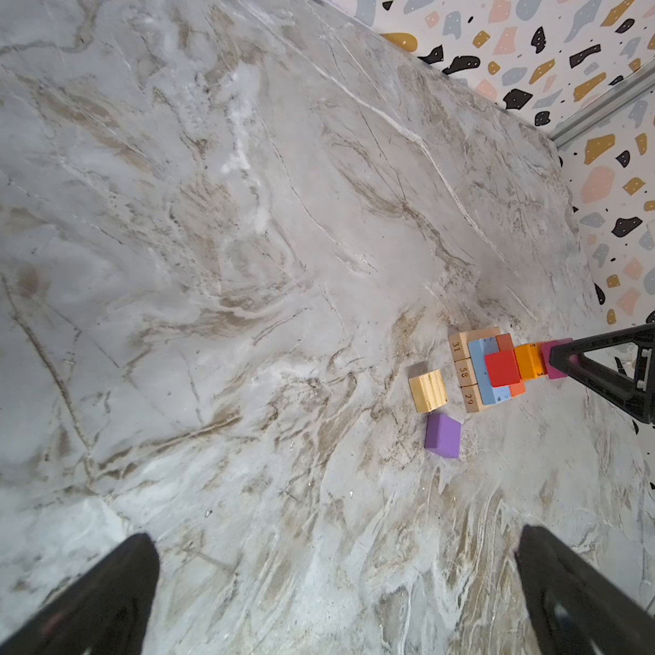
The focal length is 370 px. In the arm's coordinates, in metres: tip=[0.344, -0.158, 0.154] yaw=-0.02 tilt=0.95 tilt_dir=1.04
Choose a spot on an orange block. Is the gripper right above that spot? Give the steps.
Orange block: pixel (529, 353)
Spot straight below the gripper: (188, 513)
Gap right in the image ≈ 0.254 m
Gap up in the image ≈ 0.112 m
Image right, in the arm's axes = (cos(yaw), sin(yaw)) = (cos(-0.02), sin(-0.02)) = (1.000, -0.020)
Image up, in the arm's axes = (-sin(yaw), cos(yaw)) = (0.020, 1.000)
Move = gap right * image right + gap up * image up = 0.254 * (1.000, -0.020) + 0.112 * (0.020, 1.000) = (0.256, 0.107) m
New position = tip + move = (0.344, -0.158) + (0.256, 0.107) = (0.600, -0.051) m
Length of the move = sqrt(0.256^2 + 0.107^2) = 0.277 m
Lined up (within 0.02 m)? 0.277 >= 0.02, so no
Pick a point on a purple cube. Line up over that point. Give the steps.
Purple cube: pixel (441, 426)
Spot straight below the gripper: (188, 513)
Gap right in the image ≈ 0.202 m
Gap up in the image ≈ 0.056 m
Image right, in the arm's axes = (cos(yaw), sin(yaw)) = (cos(-0.02), sin(-0.02)) = (1.000, -0.020)
Image up, in the arm's axes = (-sin(yaw), cos(yaw)) = (0.020, 1.000)
Move = gap right * image right + gap up * image up = 0.202 * (1.000, -0.020) + 0.056 * (0.020, 1.000) = (0.203, 0.052) m
New position = tip + move = (0.344, -0.158) + (0.203, 0.052) = (0.547, -0.106) m
Length of the move = sqrt(0.203^2 + 0.052^2) = 0.210 m
Lined up to begin with (within 0.02 m)? 0.210 >= 0.02, so no
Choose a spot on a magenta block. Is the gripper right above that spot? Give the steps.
Magenta block: pixel (554, 374)
Spot straight below the gripper: (188, 513)
Gap right in the image ≈ 0.273 m
Gap up in the image ≈ 0.095 m
Image right, in the arm's axes = (cos(yaw), sin(yaw)) = (cos(-0.02), sin(-0.02)) = (1.000, -0.020)
Image up, in the arm's axes = (-sin(yaw), cos(yaw)) = (0.020, 1.000)
Move = gap right * image right + gap up * image up = 0.273 * (1.000, -0.020) + 0.095 * (0.020, 1.000) = (0.275, 0.090) m
New position = tip + move = (0.344, -0.158) + (0.275, 0.090) = (0.619, -0.068) m
Length of the move = sqrt(0.275^2 + 0.090^2) = 0.289 m
Lined up (within 0.02 m)? 0.289 >= 0.02, so no
